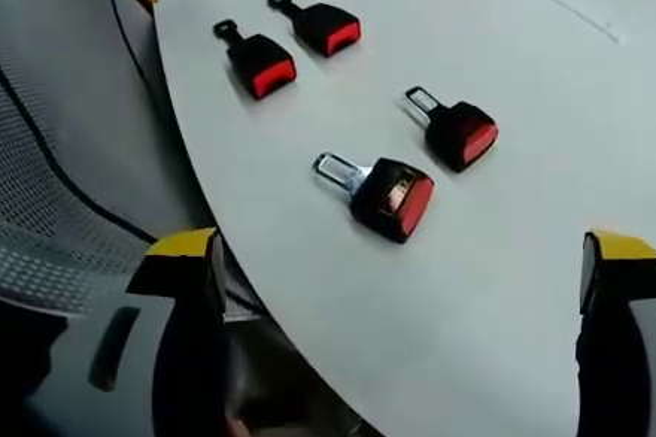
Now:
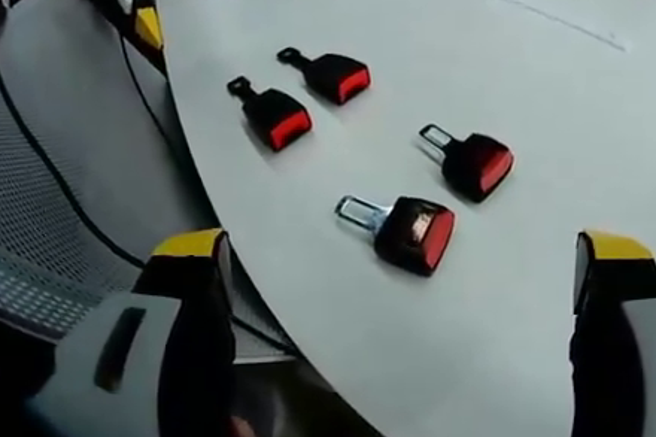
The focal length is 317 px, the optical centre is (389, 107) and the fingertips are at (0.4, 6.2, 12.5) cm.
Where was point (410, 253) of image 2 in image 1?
[386, 218]
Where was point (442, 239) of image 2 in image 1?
[419, 207]
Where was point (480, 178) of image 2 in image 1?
[464, 148]
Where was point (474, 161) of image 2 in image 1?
[459, 131]
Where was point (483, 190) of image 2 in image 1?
[465, 160]
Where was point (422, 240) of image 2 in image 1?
[399, 207]
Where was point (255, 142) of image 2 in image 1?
[237, 88]
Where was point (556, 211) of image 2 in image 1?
[536, 192]
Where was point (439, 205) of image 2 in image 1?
[419, 170]
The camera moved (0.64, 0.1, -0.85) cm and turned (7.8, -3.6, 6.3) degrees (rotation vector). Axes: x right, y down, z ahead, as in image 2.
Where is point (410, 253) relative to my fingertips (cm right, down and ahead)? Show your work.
Match in image 1: (386, 218)
Lens distortion: too large to triangulate
Estimated depth ≈ 20.9 cm
Right of the camera ≈ 1.5 cm
Down from the camera ≈ 10.5 cm
From the fingertips = (right, down, depth) - fingertips = (1.5, 10.5, 20.9) - (0.4, 6.2, 12.5) = (1.1, 4.3, 8.4) cm
Between the fingers? no
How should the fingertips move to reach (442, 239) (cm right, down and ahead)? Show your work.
Match in image 1: (419, 207)
Lens distortion: too large to triangulate
Estimated depth ≈ 22.1 cm
Right of the camera ≈ 3.9 cm
Down from the camera ≈ 9.9 cm
From the fingertips = (right, down, depth) - fingertips = (3.9, 9.9, 22.1) - (0.4, 6.2, 12.5) = (3.5, 3.7, 9.6) cm
Between the fingers? no
